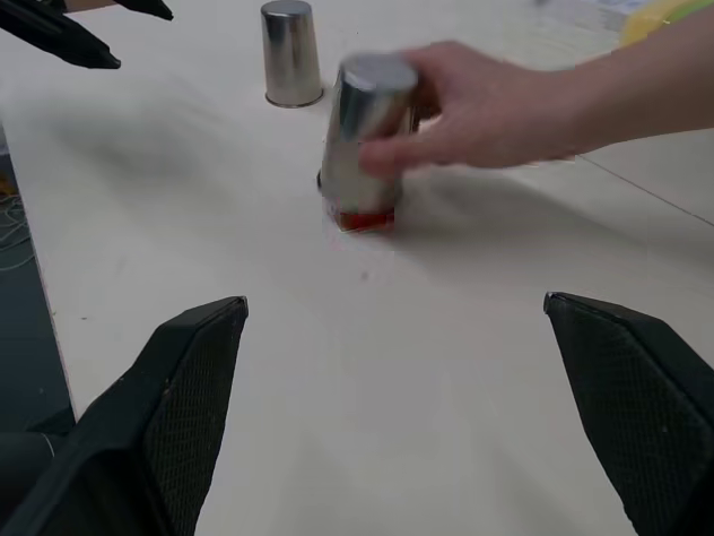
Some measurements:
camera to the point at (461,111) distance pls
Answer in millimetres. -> Approximately 244 mm
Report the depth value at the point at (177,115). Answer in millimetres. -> Approximately 405 mm
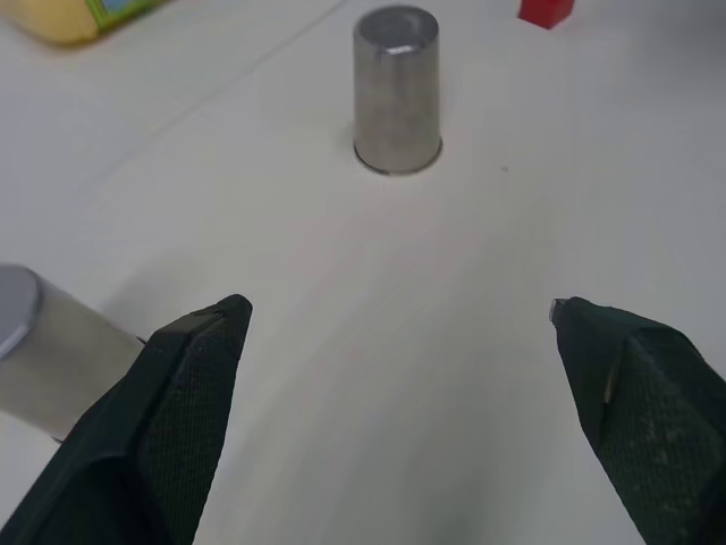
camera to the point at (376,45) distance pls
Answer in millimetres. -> Approximately 235 mm
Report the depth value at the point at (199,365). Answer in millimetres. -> Approximately 73 mm
